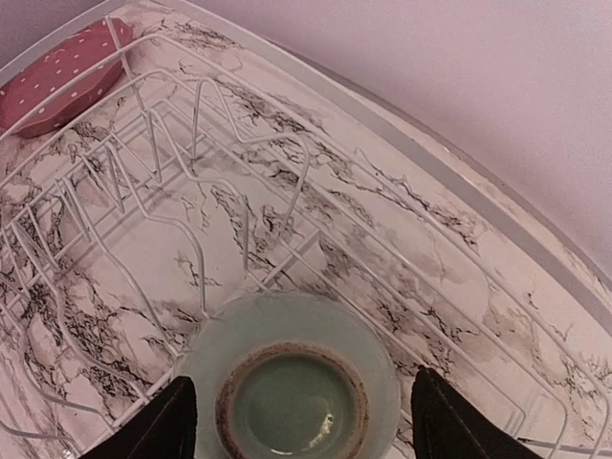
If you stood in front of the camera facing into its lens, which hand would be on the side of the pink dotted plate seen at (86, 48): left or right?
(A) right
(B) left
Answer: A
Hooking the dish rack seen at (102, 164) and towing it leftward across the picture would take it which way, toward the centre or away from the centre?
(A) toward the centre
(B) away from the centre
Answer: B
